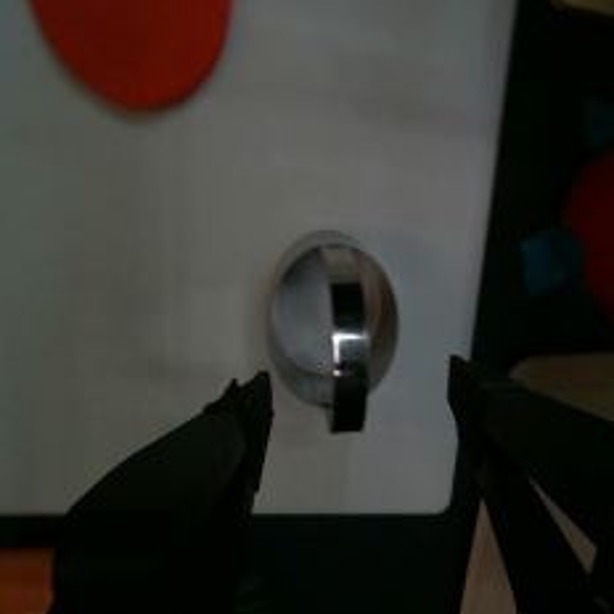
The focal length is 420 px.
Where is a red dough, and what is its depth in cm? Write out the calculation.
Location: (133, 38)
Opposite edges: (56, 54), (218, 54)
Apparent span = 218 − 56 = 162 px
Actual span ≈ 6.8 cm
Distance = focal length × actual span ÷ apparent span = 420 × 6.8 ÷ 162 = 17.6 cm
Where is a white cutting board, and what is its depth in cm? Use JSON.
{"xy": [160, 292], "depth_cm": 20.6}
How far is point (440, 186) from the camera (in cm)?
21.6
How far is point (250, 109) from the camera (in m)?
0.195
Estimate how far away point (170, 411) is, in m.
0.217
